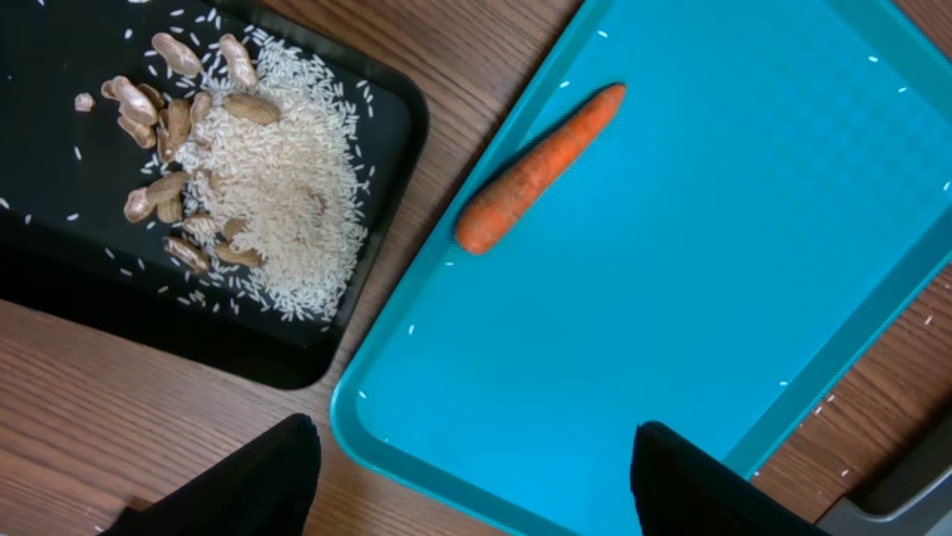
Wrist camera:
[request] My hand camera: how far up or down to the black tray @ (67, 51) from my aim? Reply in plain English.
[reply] The tool-frame vertical offset from the gripper line to the black tray @ (67, 51) comes out to 64 mm up.
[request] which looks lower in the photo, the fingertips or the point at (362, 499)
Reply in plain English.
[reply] The point at (362, 499) is lower in the photo.
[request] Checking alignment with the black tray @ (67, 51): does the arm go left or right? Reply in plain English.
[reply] The side of the gripper that the black tray @ (67, 51) is on is the left.
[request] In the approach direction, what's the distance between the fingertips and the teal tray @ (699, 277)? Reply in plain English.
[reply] Looking down the gripper's axis, the fingertips are behind the teal tray @ (699, 277) by 218 mm.
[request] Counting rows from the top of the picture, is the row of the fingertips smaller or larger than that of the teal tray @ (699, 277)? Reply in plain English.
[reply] The row number is larger for the fingertips.
